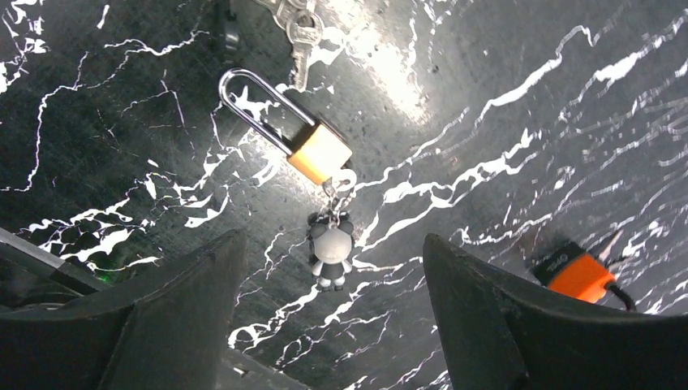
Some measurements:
the small brass padlock @ 320,153 z-depth (centimetres) = 20.0
the panda charm @ 331,247 z-depth (centimetres) = 23.3
fingertip-to-small brass padlock @ 320,153 lateral offset (centimetres; use signs: + is right) = -0.7
